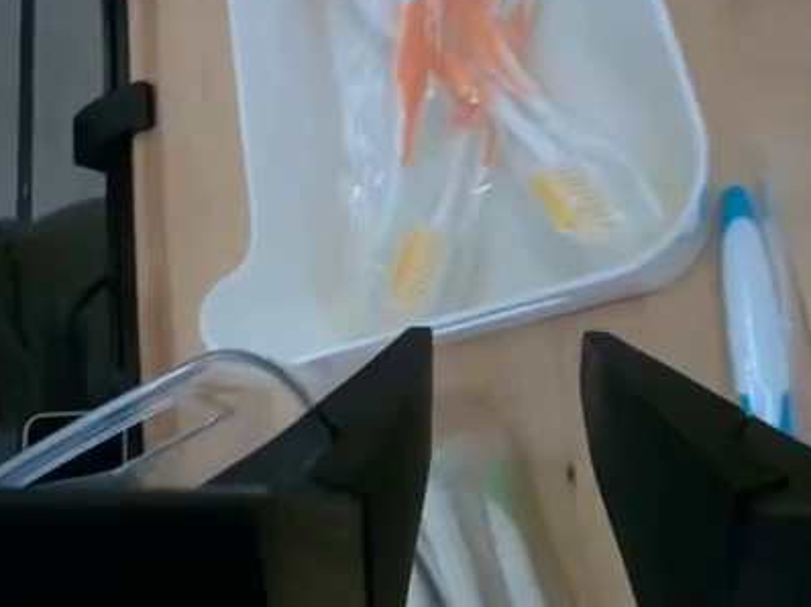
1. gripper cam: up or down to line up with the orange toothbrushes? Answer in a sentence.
The gripper should go up.
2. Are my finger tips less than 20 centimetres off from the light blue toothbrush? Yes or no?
Yes.
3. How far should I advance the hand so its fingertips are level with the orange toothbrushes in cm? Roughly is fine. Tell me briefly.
17 centimetres or so.
